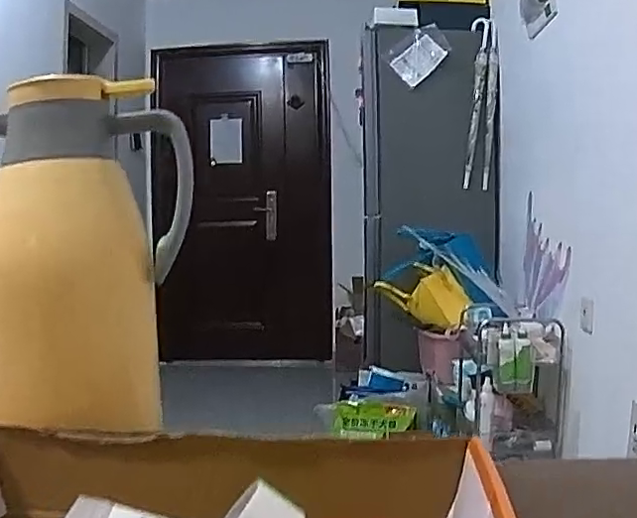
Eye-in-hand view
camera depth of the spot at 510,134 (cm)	273.7
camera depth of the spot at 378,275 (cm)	308.3
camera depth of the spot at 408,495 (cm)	42.7
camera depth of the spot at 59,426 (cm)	48.1
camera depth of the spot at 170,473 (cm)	44.2
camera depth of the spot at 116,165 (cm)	52.6
